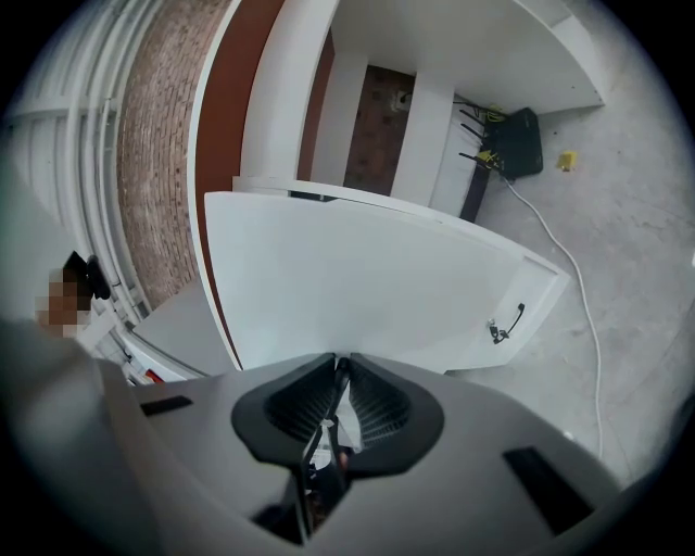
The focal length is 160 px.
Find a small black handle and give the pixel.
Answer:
(514, 321)

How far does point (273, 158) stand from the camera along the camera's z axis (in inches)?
6.29

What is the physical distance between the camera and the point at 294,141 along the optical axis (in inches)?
6.12

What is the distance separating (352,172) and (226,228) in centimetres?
65.9

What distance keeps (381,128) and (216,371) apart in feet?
3.653

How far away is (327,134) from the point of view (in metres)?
0.469

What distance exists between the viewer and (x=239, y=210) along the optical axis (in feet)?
0.240

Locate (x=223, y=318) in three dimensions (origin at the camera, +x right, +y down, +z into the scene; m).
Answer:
(-0.178, 0.062, 0.204)

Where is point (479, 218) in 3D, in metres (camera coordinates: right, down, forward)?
(0.592, -0.255, 0.587)

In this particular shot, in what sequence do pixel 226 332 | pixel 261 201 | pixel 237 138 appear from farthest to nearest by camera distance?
pixel 226 332 → pixel 237 138 → pixel 261 201

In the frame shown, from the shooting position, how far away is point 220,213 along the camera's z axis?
0.240 feet

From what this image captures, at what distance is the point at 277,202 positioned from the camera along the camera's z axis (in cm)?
7.3

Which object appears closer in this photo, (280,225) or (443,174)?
(280,225)

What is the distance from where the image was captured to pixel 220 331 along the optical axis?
213 millimetres

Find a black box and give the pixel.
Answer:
(519, 142)

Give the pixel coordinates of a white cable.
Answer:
(582,288)

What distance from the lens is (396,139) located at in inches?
20.76

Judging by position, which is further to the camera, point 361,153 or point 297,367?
point 361,153

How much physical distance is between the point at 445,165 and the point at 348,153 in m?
0.385

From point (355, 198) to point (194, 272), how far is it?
126.2 centimetres
